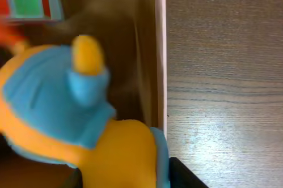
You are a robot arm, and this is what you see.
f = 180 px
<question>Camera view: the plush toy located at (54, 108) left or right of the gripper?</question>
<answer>left</answer>
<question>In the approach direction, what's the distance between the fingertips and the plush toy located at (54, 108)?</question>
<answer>0.8 cm</answer>
